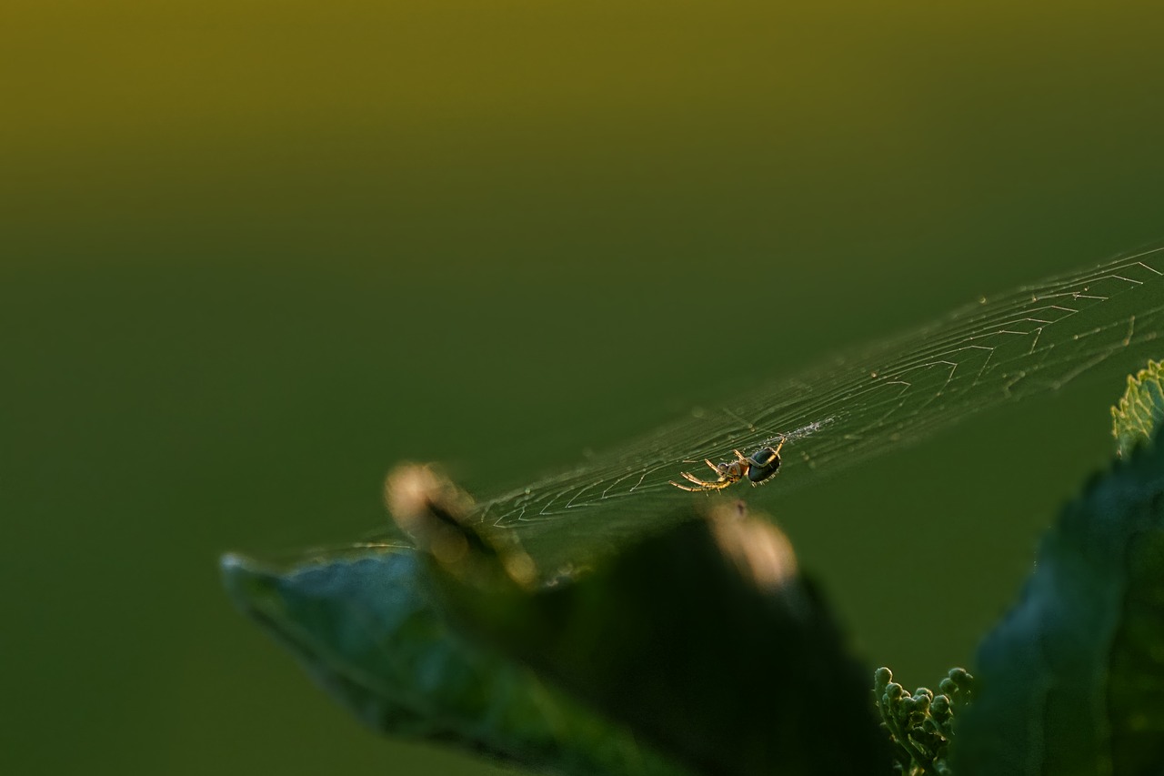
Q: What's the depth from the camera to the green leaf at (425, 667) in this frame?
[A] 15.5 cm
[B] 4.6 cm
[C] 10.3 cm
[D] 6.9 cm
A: A
